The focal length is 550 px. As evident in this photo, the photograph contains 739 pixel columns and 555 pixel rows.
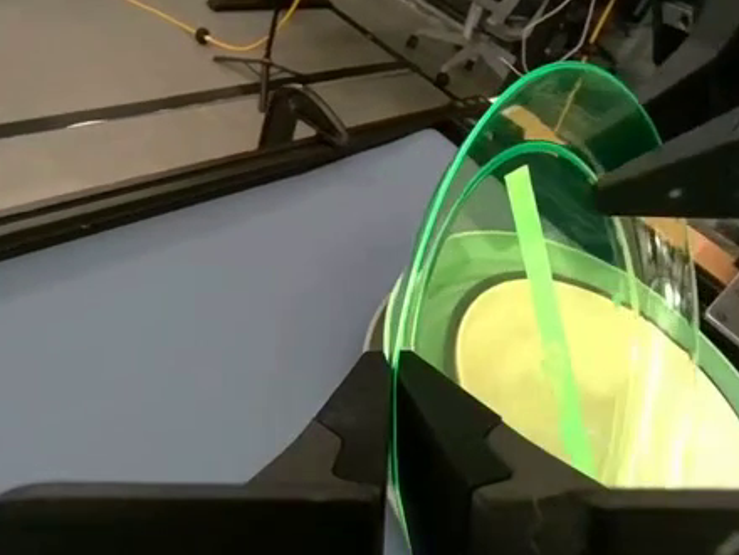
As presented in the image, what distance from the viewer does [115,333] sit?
280mm

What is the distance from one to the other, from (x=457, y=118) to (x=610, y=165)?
0.40m

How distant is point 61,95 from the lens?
74.37 inches

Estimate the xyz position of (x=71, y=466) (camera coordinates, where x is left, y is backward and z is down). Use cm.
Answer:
(13.1, -22.9, 8.3)

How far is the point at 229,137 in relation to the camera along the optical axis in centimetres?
204.7

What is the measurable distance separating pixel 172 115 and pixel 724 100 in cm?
210.0

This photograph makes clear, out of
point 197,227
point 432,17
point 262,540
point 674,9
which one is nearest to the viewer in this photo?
point 262,540

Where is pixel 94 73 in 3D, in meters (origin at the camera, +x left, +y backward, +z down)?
(1.070, -2.038, -0.794)

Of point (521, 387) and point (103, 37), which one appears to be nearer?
point (521, 387)

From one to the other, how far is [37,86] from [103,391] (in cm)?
207.9

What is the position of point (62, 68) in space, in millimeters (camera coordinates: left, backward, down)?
(1179, -2003, -805)

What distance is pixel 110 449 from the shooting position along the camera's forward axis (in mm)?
240

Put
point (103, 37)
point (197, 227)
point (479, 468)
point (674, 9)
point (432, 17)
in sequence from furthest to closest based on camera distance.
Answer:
point (432, 17)
point (103, 37)
point (197, 227)
point (674, 9)
point (479, 468)

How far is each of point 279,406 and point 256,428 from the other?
0.02 metres

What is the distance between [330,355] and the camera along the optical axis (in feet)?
1.04

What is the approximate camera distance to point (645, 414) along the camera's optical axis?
180mm

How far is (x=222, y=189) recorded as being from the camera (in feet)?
1.24

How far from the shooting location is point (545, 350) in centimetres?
16.0

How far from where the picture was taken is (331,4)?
3.24 metres

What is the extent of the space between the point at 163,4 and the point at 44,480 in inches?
113.50

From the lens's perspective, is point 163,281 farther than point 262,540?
Yes

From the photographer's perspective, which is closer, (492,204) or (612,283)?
(492,204)

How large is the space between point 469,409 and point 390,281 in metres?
0.30
